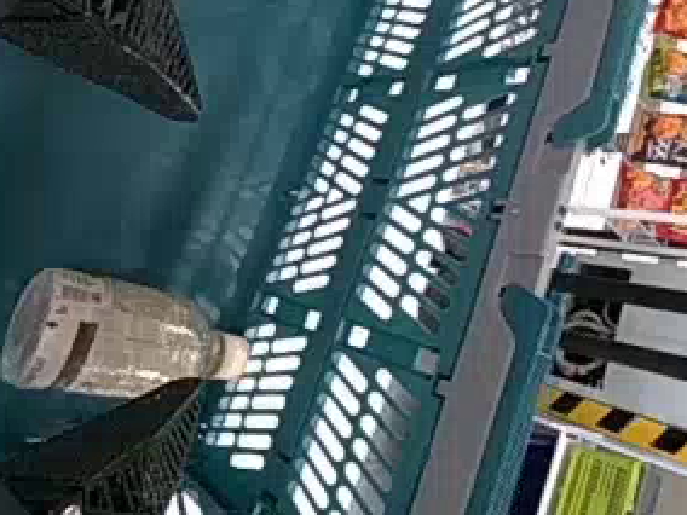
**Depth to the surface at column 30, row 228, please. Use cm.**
32.3 centimetres

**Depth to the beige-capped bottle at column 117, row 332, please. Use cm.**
29.0 centimetres

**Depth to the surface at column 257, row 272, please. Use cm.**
41.2 centimetres

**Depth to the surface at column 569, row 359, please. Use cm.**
198.3 centimetres

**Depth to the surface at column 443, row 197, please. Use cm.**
30.0 centimetres

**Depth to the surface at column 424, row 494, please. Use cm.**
24.1 centimetres

